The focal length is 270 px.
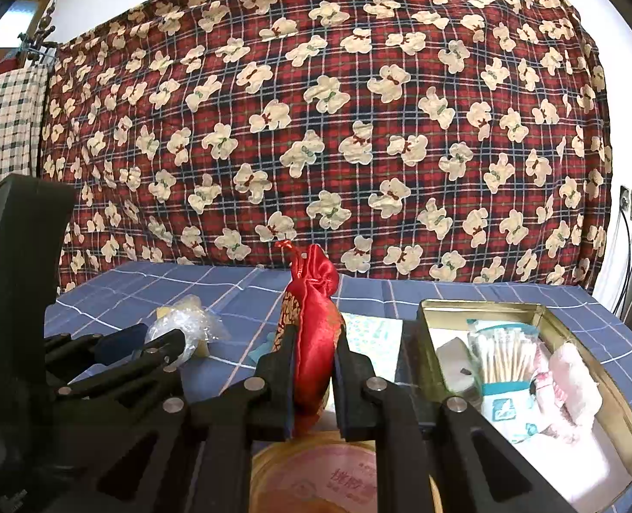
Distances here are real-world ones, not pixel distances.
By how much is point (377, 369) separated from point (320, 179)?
0.34 metres

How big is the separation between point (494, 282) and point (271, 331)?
45.7cm

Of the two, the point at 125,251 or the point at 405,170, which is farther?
the point at 125,251

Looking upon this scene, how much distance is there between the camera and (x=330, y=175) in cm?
44.0

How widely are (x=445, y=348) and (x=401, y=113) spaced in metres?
0.38

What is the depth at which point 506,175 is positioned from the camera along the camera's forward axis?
0.40 m

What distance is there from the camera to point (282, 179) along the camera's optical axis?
44.8 cm

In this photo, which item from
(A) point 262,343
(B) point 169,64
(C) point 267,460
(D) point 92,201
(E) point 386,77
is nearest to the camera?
(C) point 267,460

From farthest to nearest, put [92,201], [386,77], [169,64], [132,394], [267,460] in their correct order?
[92,201] > [169,64] > [386,77] > [267,460] > [132,394]

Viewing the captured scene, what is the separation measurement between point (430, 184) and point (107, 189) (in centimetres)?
74.9

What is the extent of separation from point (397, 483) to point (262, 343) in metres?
0.27

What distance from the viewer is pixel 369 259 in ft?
1.63

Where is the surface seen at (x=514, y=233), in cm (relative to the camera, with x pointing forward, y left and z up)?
(43.3, -41.0, 5.0)

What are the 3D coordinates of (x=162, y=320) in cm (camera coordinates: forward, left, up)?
(17.6, 11.9, -4.9)

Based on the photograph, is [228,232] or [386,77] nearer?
[386,77]

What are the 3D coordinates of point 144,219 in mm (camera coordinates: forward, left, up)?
(521, 398, 89)

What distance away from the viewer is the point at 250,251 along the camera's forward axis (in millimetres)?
510

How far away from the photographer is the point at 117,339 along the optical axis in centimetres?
13.2

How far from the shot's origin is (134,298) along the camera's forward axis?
14.74 inches

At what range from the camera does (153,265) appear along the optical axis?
53.5 cm

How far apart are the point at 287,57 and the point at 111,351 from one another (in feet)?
1.64

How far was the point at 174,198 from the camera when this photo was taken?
0.48 m
